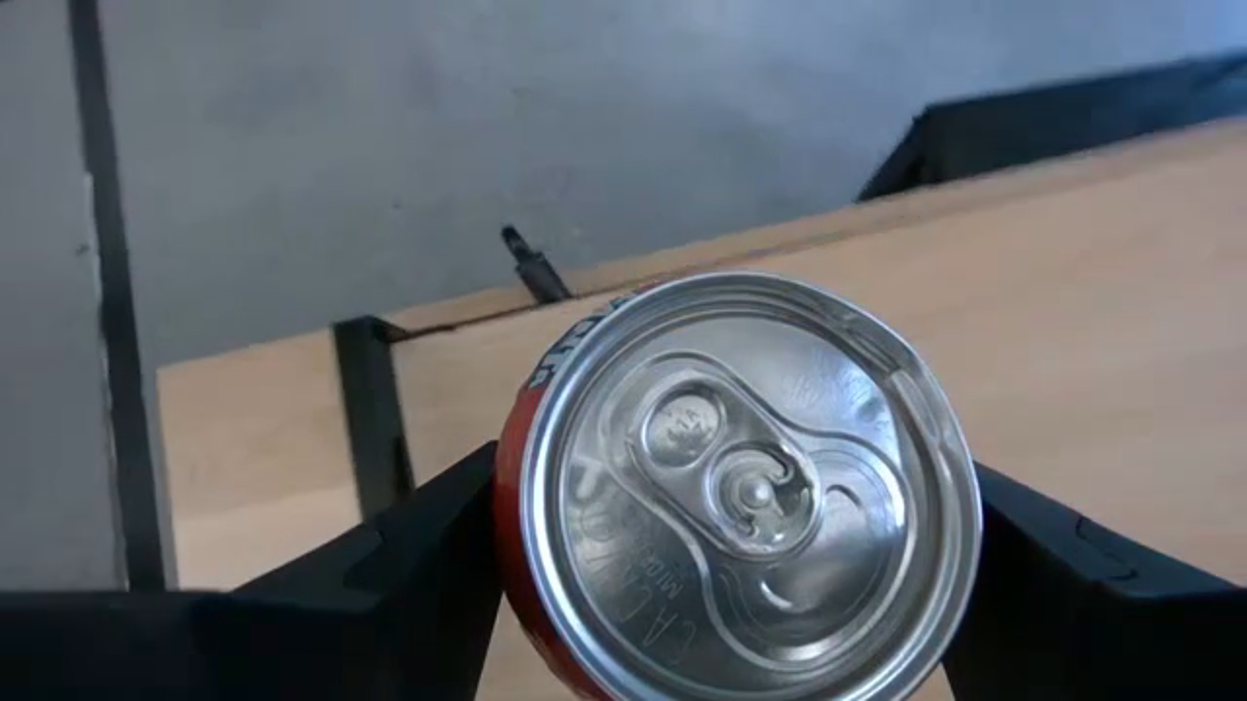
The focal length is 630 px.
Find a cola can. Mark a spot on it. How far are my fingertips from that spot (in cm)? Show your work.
Where the fingertips would meet: at (687, 467), depth: about 11.0 cm
Cola can: at (737, 516), depth: about 7.5 cm
Forward = object depth - fingertip depth = 7.5 - 11.0 = -3.5 cm
Right of the fingertips: about 0.3 cm
Down from the fingertips: about 0.0 cm
Total distance = sqrt(forward^2 + right^2 + down^2) = sqrt((-3.5)^2 + 0.3^2 + 0.0^2) = 3.5 cm
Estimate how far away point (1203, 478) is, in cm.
18.8
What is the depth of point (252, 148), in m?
1.25
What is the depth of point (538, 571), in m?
0.07
